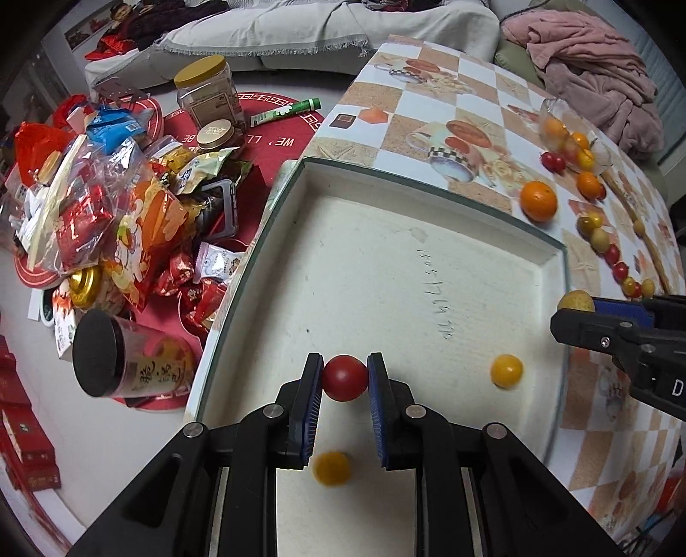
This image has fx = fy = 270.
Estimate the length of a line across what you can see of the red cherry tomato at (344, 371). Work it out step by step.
True span ≈ 2.2 cm
Opposite edges: (344, 354), (344, 402)
Span in pixels = 402 − 354 = 48 px
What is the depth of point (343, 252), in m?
0.177
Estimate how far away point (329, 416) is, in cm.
14.4
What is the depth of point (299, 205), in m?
0.180
